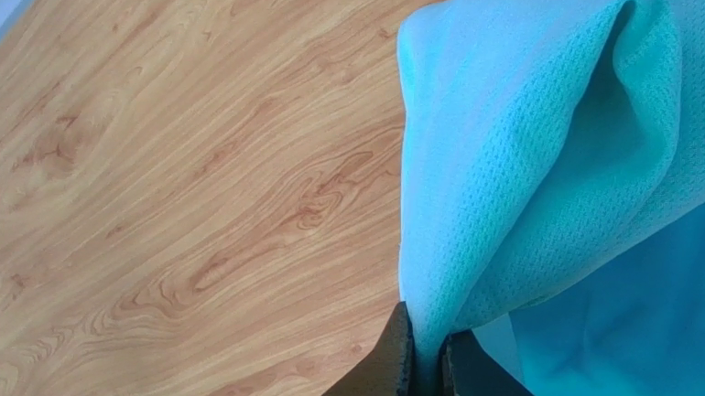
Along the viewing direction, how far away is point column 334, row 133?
416 mm
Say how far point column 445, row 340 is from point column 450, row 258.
15 mm
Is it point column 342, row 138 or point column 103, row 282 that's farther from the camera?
Point column 103, row 282
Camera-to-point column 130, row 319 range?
557 mm
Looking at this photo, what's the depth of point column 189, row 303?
508 mm
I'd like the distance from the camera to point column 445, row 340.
108 mm
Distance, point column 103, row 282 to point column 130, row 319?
50 mm
